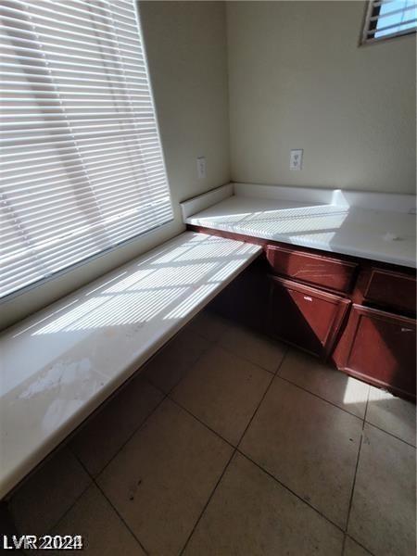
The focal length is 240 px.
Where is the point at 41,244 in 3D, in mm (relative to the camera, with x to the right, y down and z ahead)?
(-659, -133, 937)

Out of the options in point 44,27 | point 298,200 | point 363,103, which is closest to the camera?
point 44,27

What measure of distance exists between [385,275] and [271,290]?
527mm

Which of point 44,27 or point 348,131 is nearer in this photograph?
point 44,27

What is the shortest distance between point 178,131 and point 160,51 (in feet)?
1.08

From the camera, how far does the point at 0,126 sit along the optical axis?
745 millimetres

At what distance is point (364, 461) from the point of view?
1.06 metres

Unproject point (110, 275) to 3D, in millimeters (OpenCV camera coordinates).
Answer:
(-486, -12, 1182)

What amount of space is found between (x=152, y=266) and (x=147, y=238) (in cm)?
20

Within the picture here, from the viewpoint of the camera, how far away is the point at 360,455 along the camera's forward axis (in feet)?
3.54

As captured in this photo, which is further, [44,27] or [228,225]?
[228,225]

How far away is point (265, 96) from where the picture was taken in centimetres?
146

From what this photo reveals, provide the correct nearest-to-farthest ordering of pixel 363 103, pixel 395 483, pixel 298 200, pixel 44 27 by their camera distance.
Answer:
pixel 44 27 → pixel 395 483 → pixel 363 103 → pixel 298 200

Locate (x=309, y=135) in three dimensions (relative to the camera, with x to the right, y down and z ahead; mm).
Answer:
(602, -843, 1410)

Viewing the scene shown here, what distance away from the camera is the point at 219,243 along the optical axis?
4.55ft

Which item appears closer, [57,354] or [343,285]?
[57,354]

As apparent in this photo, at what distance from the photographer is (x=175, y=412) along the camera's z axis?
130cm

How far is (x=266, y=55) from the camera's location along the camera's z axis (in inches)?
53.5

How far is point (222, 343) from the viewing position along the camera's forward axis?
1.69m

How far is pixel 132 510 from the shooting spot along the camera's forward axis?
97 cm

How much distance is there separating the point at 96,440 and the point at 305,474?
1.01 metres

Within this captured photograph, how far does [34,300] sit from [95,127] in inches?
29.9

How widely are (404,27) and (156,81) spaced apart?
111 cm
